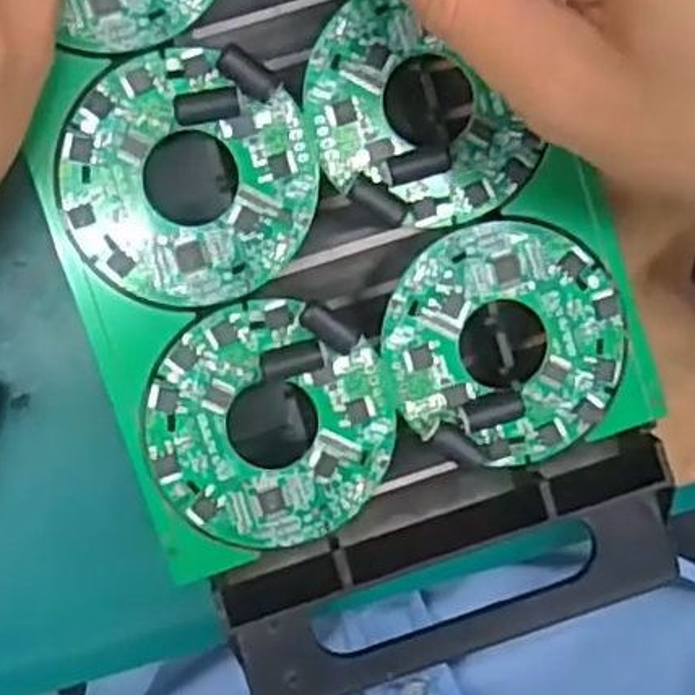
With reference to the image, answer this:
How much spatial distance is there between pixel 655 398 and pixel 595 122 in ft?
0.371

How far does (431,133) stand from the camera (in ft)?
0.869

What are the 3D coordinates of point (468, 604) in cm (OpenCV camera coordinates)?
(3.7, 7.9, 30.7)

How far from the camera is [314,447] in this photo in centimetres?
27.2

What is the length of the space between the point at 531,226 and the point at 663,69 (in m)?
0.095

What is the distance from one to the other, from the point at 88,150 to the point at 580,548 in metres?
0.190

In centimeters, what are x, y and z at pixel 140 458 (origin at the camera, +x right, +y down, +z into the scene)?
(-5.7, 3.0, 26.3)

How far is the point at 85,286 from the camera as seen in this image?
0.254m

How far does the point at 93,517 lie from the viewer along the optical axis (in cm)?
30.8

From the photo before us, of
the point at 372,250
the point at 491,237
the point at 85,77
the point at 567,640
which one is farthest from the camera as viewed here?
the point at 567,640

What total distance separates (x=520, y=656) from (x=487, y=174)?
18.6 cm

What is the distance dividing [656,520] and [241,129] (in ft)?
0.575

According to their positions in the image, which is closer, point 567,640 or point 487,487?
point 487,487

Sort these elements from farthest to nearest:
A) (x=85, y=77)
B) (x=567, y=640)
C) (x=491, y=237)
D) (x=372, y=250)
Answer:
(x=567, y=640)
(x=372, y=250)
(x=491, y=237)
(x=85, y=77)

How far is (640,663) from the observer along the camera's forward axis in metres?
0.349

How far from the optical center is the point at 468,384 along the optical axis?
275mm

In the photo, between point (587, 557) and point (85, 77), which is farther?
point (587, 557)

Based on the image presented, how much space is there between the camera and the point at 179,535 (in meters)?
0.269

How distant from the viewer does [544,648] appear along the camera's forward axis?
1.187 ft

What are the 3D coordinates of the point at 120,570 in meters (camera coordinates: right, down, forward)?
(-0.074, 0.072, 0.315)

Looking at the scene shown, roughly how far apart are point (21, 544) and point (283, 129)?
0.512ft

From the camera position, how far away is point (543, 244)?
27.4 cm

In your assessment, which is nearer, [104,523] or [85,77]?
[85,77]
